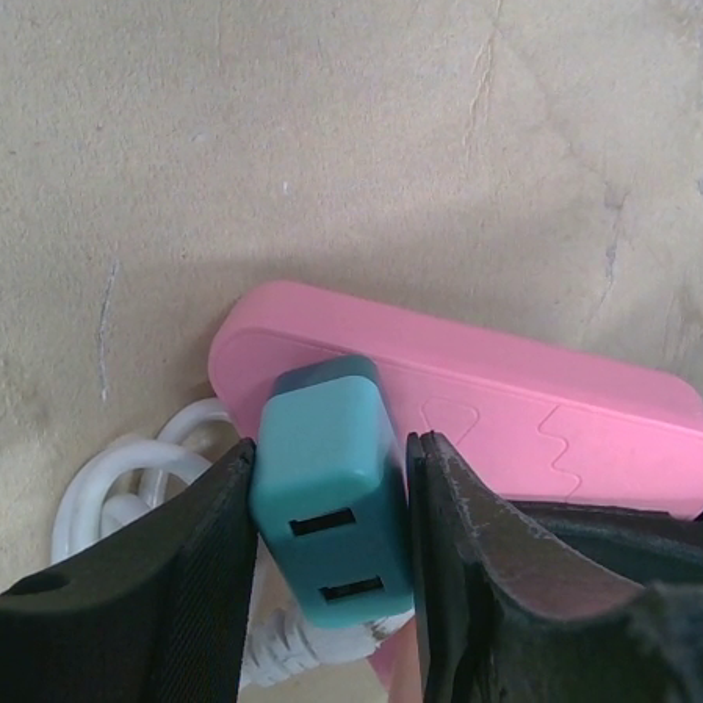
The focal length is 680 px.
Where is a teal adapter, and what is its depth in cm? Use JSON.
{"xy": [329, 508], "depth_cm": 12.6}
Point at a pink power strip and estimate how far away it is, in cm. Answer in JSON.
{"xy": [578, 428], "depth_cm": 16.5}
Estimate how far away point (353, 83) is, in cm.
20.2
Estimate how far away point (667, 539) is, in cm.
16.5
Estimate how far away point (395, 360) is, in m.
0.16
